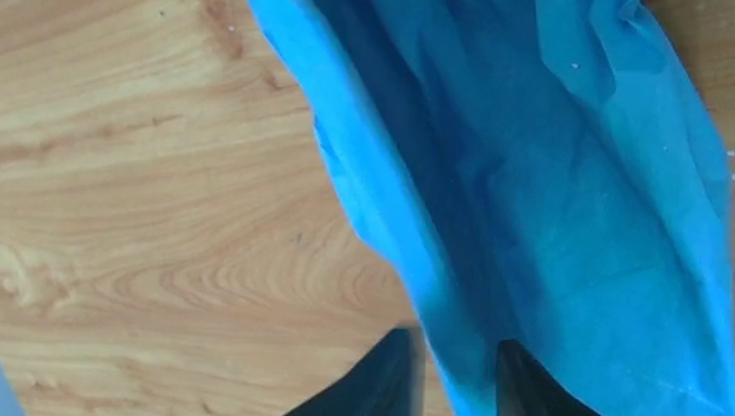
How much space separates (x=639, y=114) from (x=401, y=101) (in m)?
0.072

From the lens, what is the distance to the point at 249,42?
0.929 feet

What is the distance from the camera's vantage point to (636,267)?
19.9cm

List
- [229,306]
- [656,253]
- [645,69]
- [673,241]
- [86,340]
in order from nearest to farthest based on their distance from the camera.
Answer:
[645,69] < [673,241] < [656,253] < [229,306] < [86,340]

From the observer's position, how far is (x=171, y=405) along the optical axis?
1.362ft

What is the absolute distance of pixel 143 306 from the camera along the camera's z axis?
15.46 inches

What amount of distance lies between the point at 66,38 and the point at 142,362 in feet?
0.613

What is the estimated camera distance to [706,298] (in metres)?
0.170

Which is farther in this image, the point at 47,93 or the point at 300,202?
the point at 47,93

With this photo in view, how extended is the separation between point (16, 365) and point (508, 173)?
0.440m

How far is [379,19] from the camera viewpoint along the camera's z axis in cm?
20.7

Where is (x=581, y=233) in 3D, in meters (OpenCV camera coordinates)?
(0.068, 0.008, 0.205)

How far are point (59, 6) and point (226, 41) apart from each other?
0.101 meters

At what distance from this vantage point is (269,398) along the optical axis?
359 millimetres

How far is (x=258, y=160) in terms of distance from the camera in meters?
0.303

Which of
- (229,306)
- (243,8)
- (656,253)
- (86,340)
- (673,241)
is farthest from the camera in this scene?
(86,340)

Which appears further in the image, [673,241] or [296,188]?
[296,188]

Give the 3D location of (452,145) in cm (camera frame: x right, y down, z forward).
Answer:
(2.8, -2.0, 21.3)

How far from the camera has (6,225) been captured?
0.439 metres

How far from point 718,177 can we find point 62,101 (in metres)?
0.317

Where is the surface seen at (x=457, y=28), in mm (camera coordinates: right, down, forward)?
(27, -53, 202)

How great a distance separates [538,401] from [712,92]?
0.136 meters

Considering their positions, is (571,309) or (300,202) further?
(300,202)
